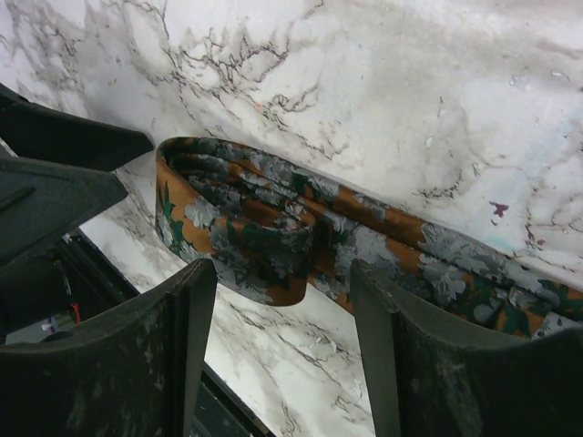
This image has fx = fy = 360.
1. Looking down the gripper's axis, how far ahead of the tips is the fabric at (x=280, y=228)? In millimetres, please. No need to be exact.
23
